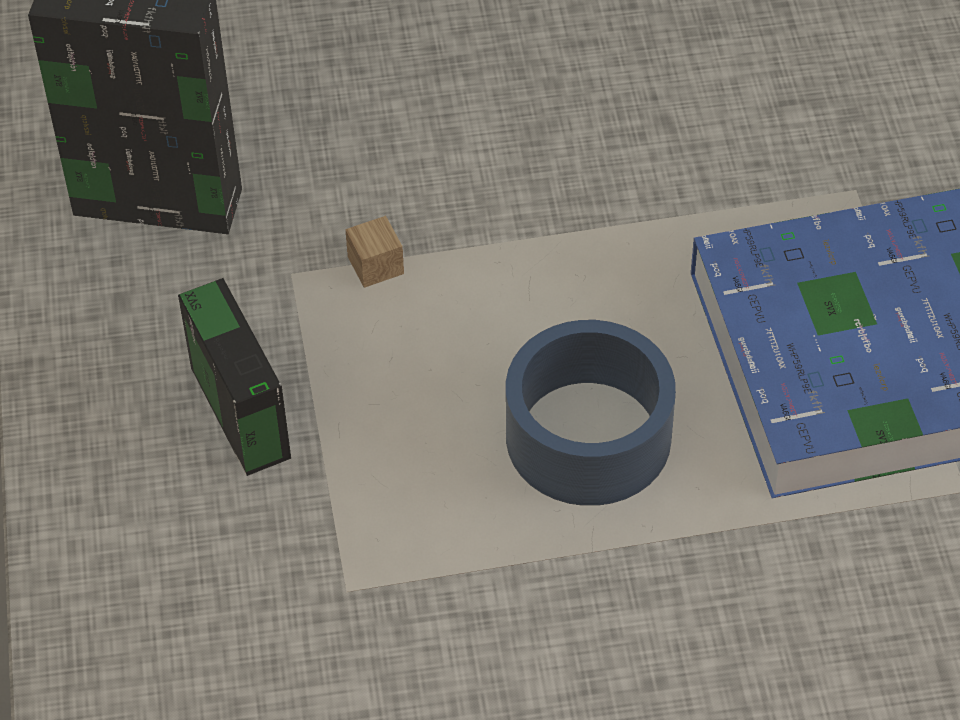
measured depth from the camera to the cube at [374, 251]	1.43 meters
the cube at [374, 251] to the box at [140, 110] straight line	0.16 meters
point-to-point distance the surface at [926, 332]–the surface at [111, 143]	0.48 meters
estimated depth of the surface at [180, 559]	1.33 meters
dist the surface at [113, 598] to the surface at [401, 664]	0.16 meters
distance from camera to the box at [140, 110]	1.39 meters
